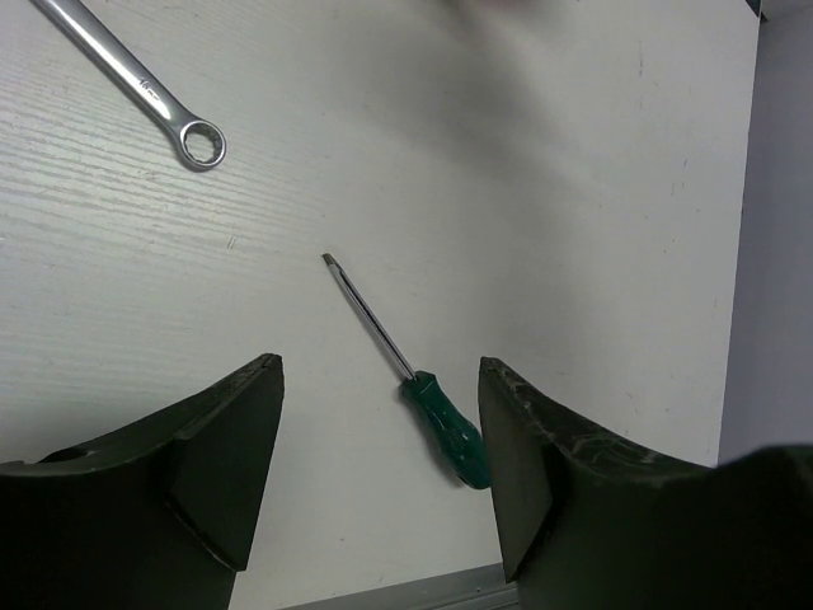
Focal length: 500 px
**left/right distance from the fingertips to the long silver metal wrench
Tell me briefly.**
From here, 11.2cm to the left.

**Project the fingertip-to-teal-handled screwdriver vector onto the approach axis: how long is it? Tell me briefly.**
Estimated 6.3cm.

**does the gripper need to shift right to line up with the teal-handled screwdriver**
yep

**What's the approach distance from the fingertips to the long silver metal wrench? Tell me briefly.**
I'd say 14.5cm.

